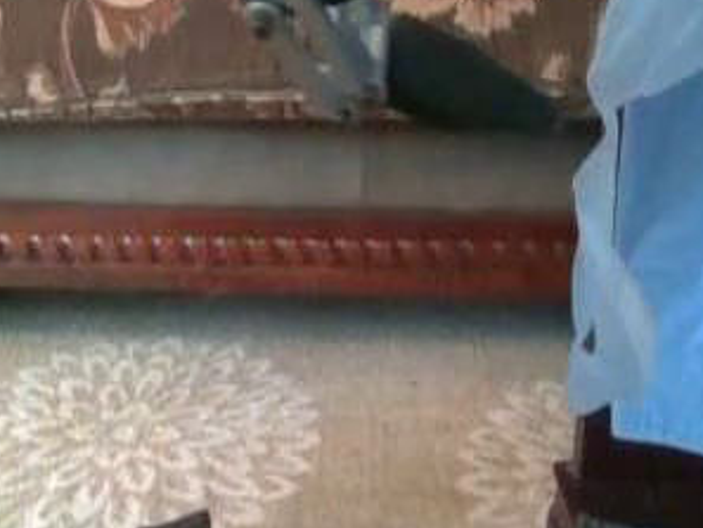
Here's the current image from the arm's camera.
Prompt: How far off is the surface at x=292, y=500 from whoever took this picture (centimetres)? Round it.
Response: 77

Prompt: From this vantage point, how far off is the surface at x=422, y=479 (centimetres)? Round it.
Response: 80

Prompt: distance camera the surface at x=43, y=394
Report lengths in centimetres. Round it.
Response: 94

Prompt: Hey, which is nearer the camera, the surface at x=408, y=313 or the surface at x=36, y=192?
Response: surface at x=36, y=192

